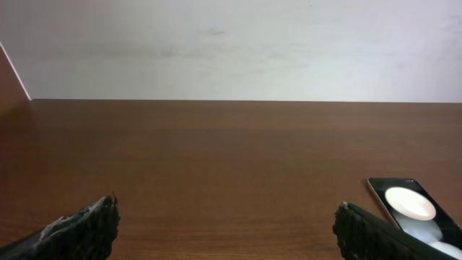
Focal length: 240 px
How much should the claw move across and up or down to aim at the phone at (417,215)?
23.7 centimetres right, then 15.5 centimetres down
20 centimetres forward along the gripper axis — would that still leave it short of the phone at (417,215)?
No
